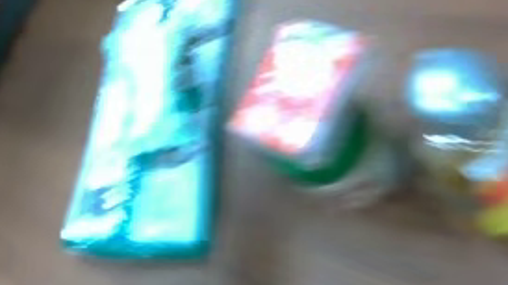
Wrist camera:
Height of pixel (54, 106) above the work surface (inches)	0.0
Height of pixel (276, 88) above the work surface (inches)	4.3
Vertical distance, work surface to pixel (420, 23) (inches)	0.0
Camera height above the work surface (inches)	15.1
